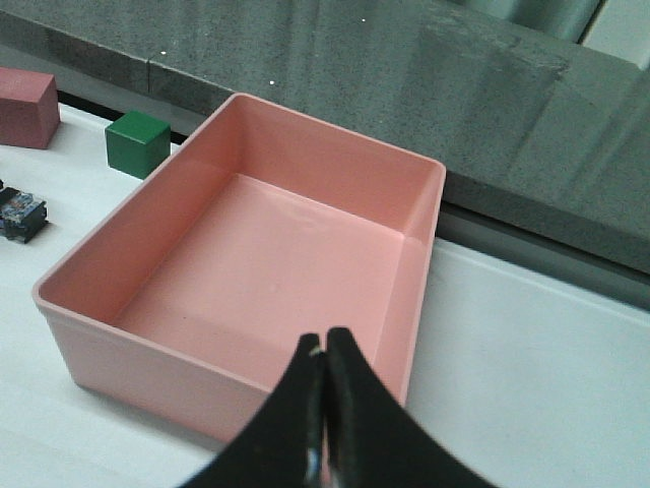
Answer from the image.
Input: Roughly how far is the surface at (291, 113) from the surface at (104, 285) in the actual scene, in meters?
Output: I get 0.257 m.
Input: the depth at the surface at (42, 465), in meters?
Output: The depth is 0.328 m.
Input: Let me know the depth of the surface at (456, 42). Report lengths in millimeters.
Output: It's 837 mm away.
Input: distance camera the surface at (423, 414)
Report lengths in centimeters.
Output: Roughly 41.9 cm from the viewpoint.
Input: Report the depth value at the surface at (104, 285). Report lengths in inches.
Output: Roughly 15.0 in.
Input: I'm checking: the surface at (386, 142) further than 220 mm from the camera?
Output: Yes.
